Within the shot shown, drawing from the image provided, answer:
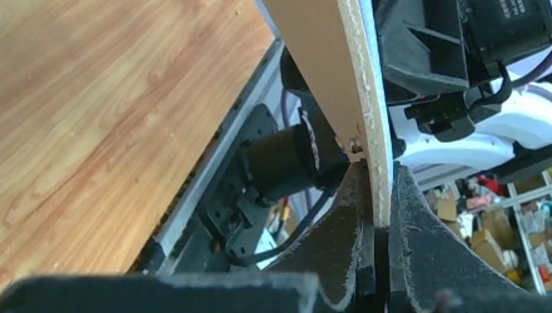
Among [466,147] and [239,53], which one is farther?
[239,53]

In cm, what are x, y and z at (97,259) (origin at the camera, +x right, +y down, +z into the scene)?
(-10.3, 6.0, 35.4)

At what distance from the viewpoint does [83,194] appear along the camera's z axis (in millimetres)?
361

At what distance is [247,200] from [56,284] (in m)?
0.476

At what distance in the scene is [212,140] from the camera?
0.522 m

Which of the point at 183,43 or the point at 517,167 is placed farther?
the point at 517,167

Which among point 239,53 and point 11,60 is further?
point 239,53

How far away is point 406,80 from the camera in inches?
8.53

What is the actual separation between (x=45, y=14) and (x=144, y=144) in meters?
0.109

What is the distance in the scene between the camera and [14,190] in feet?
1.055

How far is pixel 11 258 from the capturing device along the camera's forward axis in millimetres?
308

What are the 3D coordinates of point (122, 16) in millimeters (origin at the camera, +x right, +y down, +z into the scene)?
(-119, -111, 451)

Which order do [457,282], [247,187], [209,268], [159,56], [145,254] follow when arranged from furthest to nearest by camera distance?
[247,187] → [159,56] → [209,268] → [145,254] → [457,282]

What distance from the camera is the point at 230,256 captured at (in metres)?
0.469

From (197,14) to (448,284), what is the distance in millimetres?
526

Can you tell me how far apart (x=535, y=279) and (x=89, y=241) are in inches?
182.52

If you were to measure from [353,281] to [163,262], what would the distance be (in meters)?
0.346

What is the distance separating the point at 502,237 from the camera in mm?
4709

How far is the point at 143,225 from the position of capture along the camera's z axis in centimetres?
39.9

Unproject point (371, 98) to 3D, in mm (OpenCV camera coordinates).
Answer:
(20, -12, 109)

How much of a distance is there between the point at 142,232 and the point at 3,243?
0.100m

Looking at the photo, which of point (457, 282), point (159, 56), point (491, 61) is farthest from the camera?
point (159, 56)

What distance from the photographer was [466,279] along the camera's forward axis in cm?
7.3
